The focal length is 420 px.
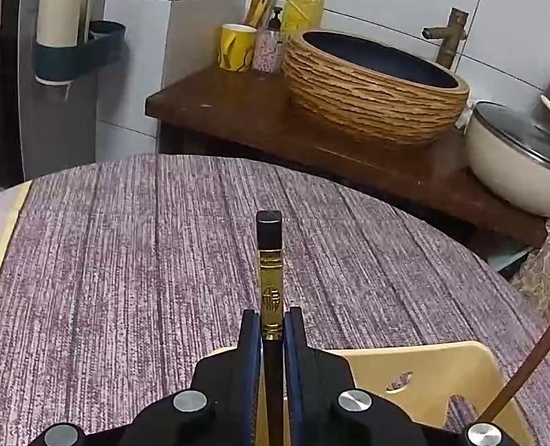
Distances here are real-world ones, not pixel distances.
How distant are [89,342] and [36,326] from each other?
5.1 centimetres

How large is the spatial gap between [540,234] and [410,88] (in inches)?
14.11

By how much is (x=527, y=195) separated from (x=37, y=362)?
2.421 ft

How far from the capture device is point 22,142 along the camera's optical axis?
0.651m

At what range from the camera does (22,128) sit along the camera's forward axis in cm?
63.5

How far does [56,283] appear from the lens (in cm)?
35.0

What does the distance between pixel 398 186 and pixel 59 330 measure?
22.08 inches

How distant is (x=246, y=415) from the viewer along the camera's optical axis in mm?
74

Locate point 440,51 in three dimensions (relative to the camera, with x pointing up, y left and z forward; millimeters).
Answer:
(408, -396, 881)

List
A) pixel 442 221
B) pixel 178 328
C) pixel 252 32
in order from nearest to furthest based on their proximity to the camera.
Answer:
1. pixel 178 328
2. pixel 442 221
3. pixel 252 32

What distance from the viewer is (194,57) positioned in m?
0.874

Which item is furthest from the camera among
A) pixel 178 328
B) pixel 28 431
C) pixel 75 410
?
pixel 178 328

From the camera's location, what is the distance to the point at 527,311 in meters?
0.458

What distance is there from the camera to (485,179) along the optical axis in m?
0.691

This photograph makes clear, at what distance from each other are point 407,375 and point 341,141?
0.588m

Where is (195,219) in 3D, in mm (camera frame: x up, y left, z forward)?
(4, 90, 470)

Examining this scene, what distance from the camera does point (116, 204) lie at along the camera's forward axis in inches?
18.11

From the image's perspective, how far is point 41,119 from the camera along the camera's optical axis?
0.677 metres

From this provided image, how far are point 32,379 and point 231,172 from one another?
1.237 feet

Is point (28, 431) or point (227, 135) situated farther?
point (227, 135)

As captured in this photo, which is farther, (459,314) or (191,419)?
(459,314)

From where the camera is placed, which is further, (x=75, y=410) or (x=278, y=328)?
(x=75, y=410)

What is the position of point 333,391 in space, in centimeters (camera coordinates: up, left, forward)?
(-3.5, -1.2, 8.0)
